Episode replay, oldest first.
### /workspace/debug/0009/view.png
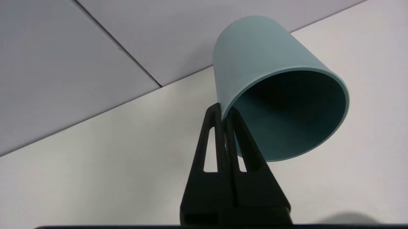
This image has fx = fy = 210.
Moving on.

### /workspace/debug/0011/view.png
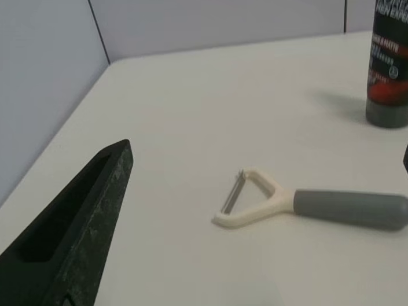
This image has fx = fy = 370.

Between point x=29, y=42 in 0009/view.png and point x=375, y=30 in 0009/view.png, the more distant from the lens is point x=375, y=30 in 0009/view.png.
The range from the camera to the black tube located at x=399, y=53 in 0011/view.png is 12.0 inches.
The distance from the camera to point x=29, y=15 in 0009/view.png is 5.7 inches.
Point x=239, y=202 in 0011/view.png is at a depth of 12.0 inches.
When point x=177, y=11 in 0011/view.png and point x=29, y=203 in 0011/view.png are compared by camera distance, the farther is point x=177, y=11 in 0011/view.png.
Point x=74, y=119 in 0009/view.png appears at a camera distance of 12.2 inches.
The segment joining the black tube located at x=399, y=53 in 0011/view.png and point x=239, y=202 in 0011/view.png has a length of 7.3 inches.
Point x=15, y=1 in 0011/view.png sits 16.7 inches from the camera.
